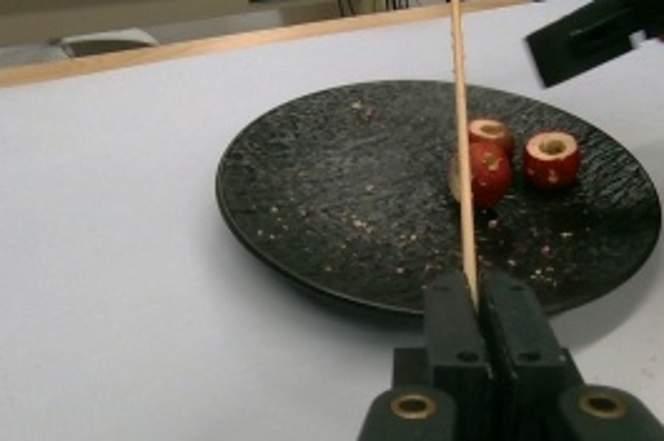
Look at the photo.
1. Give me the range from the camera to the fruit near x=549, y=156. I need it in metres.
0.266
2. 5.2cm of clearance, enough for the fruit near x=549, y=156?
yes
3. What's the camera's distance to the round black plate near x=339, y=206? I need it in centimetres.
25.2
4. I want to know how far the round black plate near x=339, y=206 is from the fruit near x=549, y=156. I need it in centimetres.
10.6
